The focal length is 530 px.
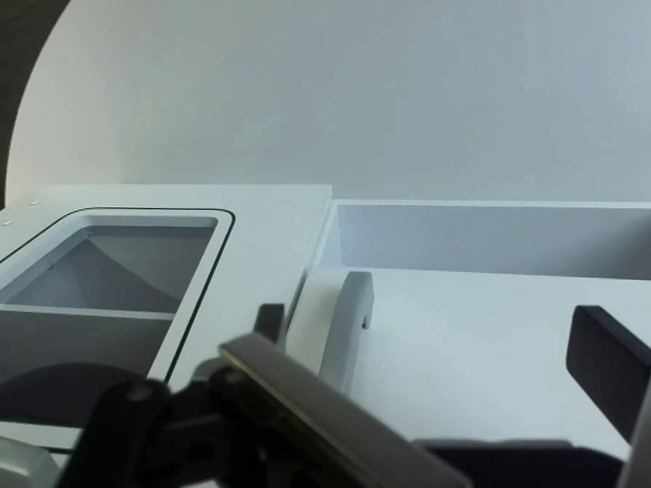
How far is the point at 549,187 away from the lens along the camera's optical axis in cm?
44.3

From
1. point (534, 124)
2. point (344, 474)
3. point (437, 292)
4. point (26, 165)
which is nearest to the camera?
point (344, 474)

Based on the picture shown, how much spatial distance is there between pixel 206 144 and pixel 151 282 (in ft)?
0.460

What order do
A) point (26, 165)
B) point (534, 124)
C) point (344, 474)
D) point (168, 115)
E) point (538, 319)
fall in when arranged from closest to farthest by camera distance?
point (344, 474) → point (538, 319) → point (534, 124) → point (168, 115) → point (26, 165)

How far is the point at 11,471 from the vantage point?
187 mm

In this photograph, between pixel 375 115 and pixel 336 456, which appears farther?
pixel 375 115

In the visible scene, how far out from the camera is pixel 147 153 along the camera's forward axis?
0.496 m

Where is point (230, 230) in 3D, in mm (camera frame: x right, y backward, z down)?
(-64, -361, -9)

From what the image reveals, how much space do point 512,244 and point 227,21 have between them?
0.281 m

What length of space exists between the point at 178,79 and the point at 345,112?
14.5cm

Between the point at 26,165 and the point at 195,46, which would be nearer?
the point at 195,46

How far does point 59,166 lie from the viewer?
1.708 ft

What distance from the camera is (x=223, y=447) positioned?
11.0cm

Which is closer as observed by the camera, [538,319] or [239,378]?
[239,378]

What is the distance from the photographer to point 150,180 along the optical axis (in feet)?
1.674

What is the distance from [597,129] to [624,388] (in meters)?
0.335

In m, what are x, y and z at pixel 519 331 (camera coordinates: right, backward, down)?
(0.097, -0.264, 0.044)

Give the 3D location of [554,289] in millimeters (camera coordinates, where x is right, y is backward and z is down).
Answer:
(126, -292, 25)

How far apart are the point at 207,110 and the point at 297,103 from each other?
8.1cm

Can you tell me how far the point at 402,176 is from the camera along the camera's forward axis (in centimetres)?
46.2

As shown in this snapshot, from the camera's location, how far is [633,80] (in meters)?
0.390

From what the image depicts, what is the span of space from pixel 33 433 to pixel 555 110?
1.305ft

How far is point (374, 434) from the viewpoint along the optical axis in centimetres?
8.5
